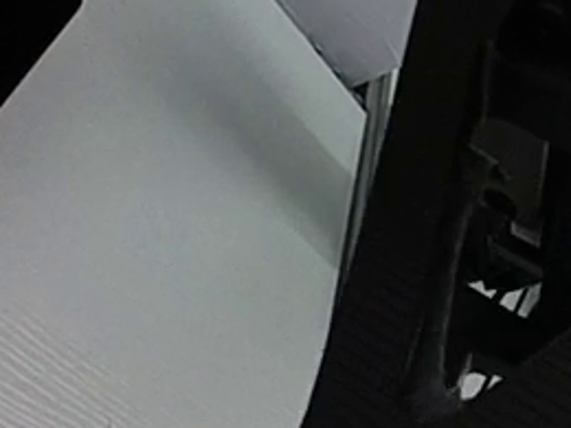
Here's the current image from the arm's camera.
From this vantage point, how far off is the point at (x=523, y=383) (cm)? 7.7 cm
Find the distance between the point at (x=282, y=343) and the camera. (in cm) 47.7 cm
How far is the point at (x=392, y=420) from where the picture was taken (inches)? 3.1 in
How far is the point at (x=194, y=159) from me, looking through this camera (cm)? 46.1 cm
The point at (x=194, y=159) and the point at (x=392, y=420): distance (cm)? 39.1 cm
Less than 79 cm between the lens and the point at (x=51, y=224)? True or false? true
